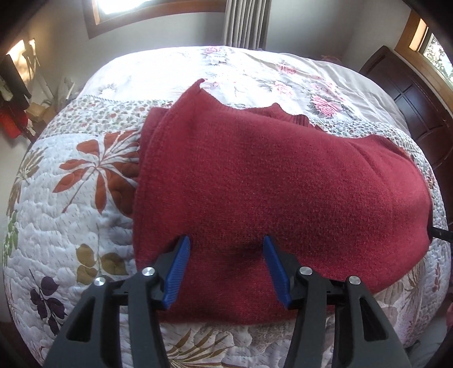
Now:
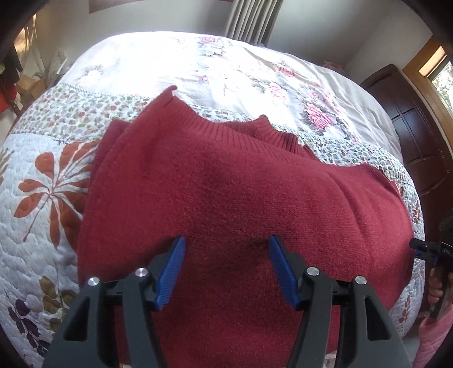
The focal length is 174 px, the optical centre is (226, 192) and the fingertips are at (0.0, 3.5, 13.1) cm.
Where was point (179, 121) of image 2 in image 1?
[209, 107]
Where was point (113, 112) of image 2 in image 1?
[143, 112]
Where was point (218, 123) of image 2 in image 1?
[240, 109]
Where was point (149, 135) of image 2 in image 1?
[188, 116]
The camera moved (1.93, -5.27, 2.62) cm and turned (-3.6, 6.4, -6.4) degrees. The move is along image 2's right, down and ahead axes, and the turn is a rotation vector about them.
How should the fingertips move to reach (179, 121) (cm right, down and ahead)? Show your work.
In image 1: (209, 107)
Lens distortion: too large to triangulate
Depth ≈ 17.0 cm
Right of the camera ≈ -5.1 cm
Down from the camera ≈ -7.6 cm
Offset = (right, down, depth) - fingertips = (-5.1, -7.6, 17.0) - (0.0, 3.5, 13.1) = (-5.1, -11.1, 3.9) cm
Between the fingers? no
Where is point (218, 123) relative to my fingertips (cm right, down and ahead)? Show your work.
In image 1: (240, 109)
Lens distortion: too large to triangulate
Depth ≈ 21.9 cm
Right of the camera ≈ -1.0 cm
Down from the camera ≈ -9.2 cm
Offset = (right, down, depth) - fingertips = (-1.0, -9.2, 21.9) - (0.0, 3.5, 13.1) = (-1.0, -12.7, 8.8) cm
Between the fingers? no
